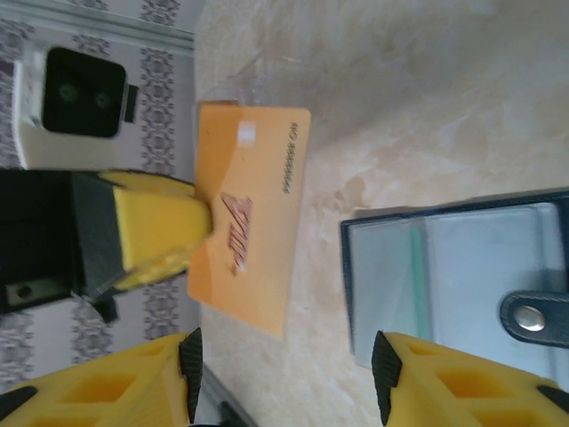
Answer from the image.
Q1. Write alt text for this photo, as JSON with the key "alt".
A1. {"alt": "Yellow and black robot grippers over a marbled surface, with an orange VIP card and a clear case with dark edges"}

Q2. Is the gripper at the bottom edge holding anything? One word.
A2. No

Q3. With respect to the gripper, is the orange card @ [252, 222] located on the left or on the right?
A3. Left

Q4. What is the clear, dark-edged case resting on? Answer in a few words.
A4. A beige marbled surface

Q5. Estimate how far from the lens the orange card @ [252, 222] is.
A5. 137mm

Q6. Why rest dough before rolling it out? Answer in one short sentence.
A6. Resting relaxes the gluten, so the dough rolls out more easily without springing back.

